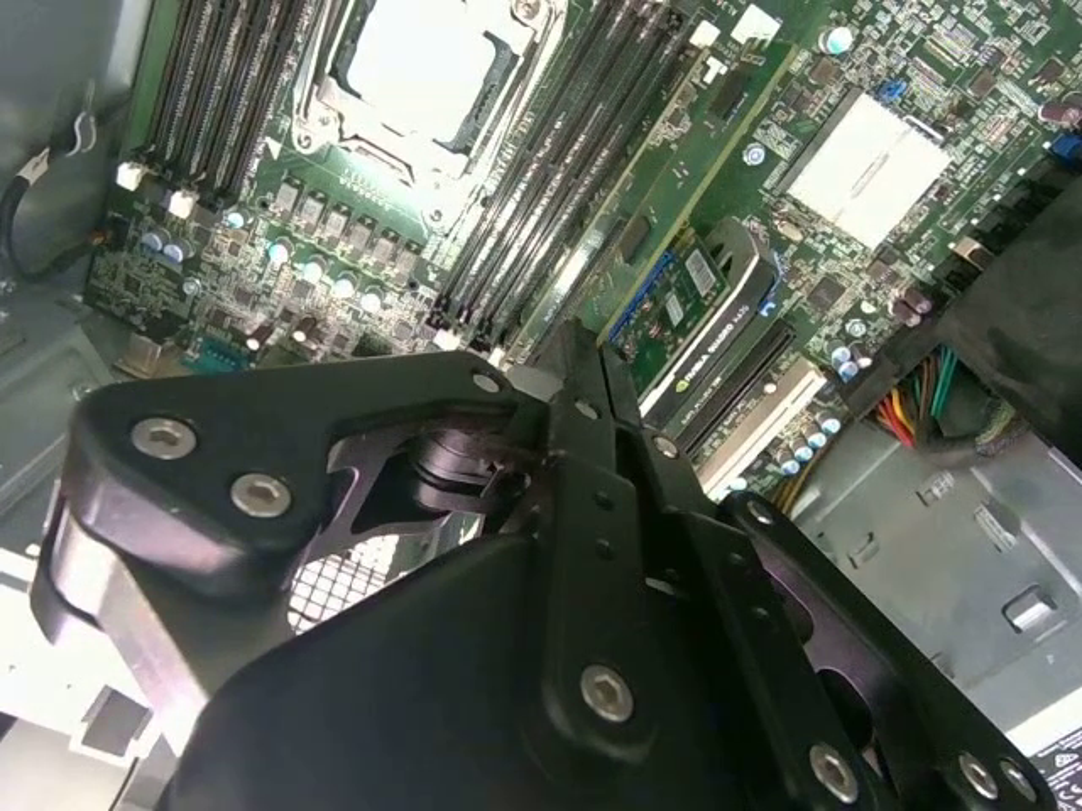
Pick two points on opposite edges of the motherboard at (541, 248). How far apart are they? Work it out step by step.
Actual span ≈ 35.5 cm
Edges: (103, 248), (984, 248)
Apparent span = 984 - 103 = 881 px
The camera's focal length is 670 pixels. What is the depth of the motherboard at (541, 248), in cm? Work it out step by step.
Distance from the camera = focal length · actual span / apparent span = 670 · 35.5 / 881 = 27.0 cm
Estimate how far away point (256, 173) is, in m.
0.262
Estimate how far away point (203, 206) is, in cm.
25.0
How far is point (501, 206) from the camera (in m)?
0.263
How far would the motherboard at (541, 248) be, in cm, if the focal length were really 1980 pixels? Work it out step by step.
Distance from the camera = focal length · actual span / apparent span = 1980 · 35.5 / 881 = 79.8 cm
